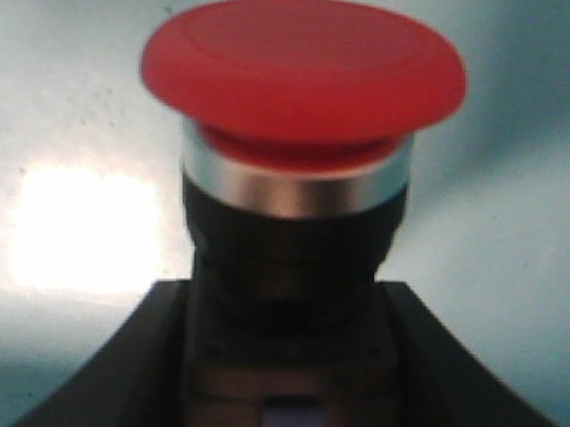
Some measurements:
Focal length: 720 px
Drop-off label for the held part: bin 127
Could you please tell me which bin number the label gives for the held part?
Bin 127

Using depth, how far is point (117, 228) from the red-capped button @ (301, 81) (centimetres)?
9.1

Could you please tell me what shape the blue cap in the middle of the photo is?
The cap is actually red rather than blue, and it is round and mushroom-shaped.

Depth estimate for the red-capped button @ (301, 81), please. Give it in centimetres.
7.8

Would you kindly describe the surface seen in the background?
It is a pale, greyish surface with small dark specks and a bright patch of glare.

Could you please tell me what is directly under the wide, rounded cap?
A silver metallic ring

